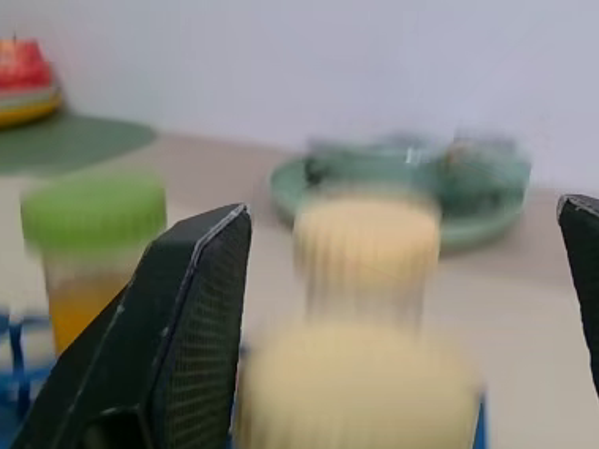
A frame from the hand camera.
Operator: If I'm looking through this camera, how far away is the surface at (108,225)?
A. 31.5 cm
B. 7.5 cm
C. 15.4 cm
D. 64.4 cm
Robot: C
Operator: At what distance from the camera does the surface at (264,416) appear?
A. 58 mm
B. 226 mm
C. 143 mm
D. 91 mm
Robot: D
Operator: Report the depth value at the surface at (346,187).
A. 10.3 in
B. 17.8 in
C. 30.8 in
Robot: B
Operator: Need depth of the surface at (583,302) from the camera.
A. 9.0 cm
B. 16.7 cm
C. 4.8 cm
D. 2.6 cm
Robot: A
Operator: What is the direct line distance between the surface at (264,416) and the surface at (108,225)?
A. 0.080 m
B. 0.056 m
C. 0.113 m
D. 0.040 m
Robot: A
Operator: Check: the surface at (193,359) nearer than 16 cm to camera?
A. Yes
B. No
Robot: A
